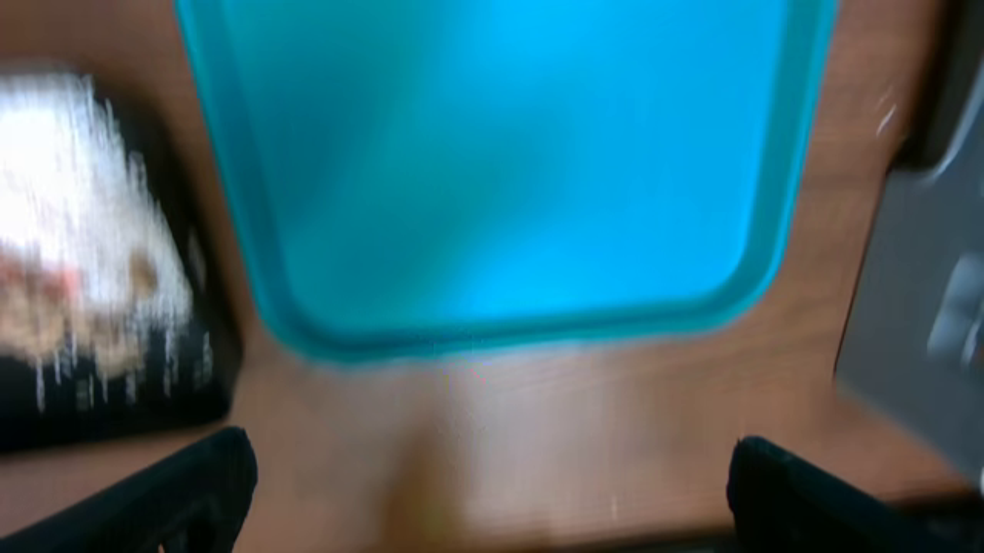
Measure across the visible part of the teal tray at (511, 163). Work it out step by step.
Physical span ≈ 30.2 cm
Edges: (223, 180), (797, 180)
Span in pixels = 797 - 223 = 574 px
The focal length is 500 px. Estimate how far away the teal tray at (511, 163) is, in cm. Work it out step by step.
Distance = focal length × physical span / span in pixels = 500 × 30.2 / 574 = 26.3 cm
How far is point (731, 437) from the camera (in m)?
0.379
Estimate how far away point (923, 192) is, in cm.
28.1
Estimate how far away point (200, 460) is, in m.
0.079
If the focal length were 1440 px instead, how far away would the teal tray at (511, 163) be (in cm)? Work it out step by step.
Distance = focal length × physical span / span in pixels = 1440 × 30.2 / 574 = 75.8 cm
